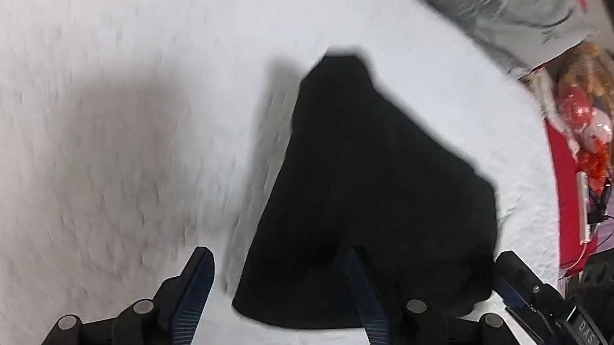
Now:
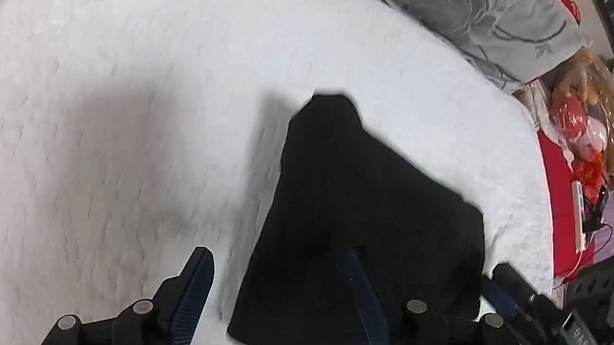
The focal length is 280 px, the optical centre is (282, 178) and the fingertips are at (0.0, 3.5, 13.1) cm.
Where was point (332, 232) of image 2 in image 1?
[341, 204]
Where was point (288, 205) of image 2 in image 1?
[297, 173]
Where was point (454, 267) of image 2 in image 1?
[465, 244]
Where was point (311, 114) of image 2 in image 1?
[321, 75]
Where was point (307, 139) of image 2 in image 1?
[317, 101]
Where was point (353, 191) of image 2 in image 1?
[365, 156]
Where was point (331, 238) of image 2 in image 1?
[339, 211]
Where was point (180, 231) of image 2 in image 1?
[184, 196]
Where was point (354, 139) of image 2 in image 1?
[365, 102]
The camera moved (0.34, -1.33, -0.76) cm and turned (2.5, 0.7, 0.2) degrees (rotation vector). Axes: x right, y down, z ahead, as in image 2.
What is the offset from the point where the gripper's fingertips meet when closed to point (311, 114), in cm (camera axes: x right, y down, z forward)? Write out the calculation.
Same point in image 1: (321, 75)
Lens distortion: too large to triangulate
Estimated depth ≈ 18.2 cm
Right of the camera = (x − centre x) × depth / focal length = (311 − 282) × 18.2 / 280 = 1.9 cm
Down from the camera = (y − centre y) × depth / focal length = (114 − 178) × 18.2 / 280 = -4.2 cm
From the fingertips = (right, down, depth) − fingertips = (1.9, -4.2, 18.2) − (0.0, 3.5, 13.1) = (1.9, -7.7, 5.1) cm
Between the fingers? no
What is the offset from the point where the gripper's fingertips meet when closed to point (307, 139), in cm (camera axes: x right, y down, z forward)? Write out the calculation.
Same point in image 1: (317, 101)
Lens distortion: small
With the camera's turn undone = (317, 101) rotated by (-2.5, -0.7, -0.2) degrees = (313, 114)
Shift in y = 114 − 139 = -25 px
Pixels from centre = 114 − 178 = -64 px
Depth = (focal length × move down − pixels from centre × move ahead) / shift = (280 × (-1.33) − (-64) × (-0.76)) / (-25) = (-372.4 − 48.64) / (-25) = -421.04 / (-25) = 16.8 cm
Right of the camera = (x − centre x) × depth / focal length = (307 − 282) × 16.8 / 280 = 1.5 cm
Down from the camera = (y − centre y) × depth / focal length = (139 − 178) × 16.8 / 280 = -2.3 cm
From the fingertips = (right, down, depth) − fingertips = (1.5, -2.3, 16.8) − (0.0, 3.5, 13.1) = (1.5, -5.8, 3.7) cm
Between the fingers? no
